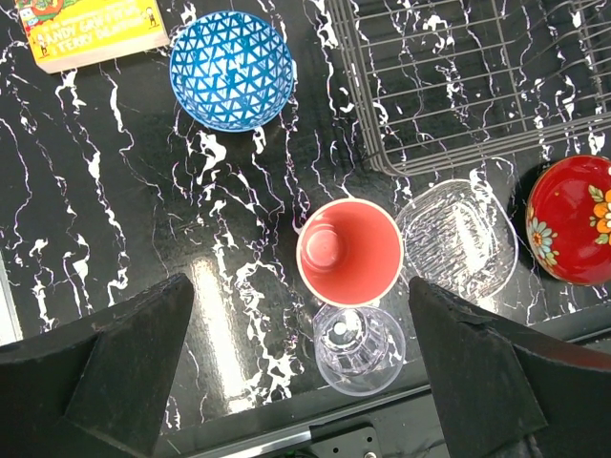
if the gripper shifts left, is it moving away from the blue patterned bowl located at column 230, row 62? Answer yes or no.
no
Does shifting the gripper rightward move it away from the salmon-pink cup located at column 348, row 243? Answer yes or no.
no
Does the gripper overshoot the salmon-pink cup located at column 348, row 243 with its fingertips when it advances 0.35 m in its pointing direction? Answer yes or no.
yes
Which vertical direction in the frame gets the salmon-pink cup located at column 348, row 243 over to the dish rack located at column 459, row 81?
up
To bring the dish rack located at column 459, row 81 to the orange-green book located at column 73, row 33, is the motion to the right or to the left in the image?
left
quick one: in the image, would the salmon-pink cup located at column 348, row 243 go down or up to get to the orange-green book located at column 73, row 33?
up
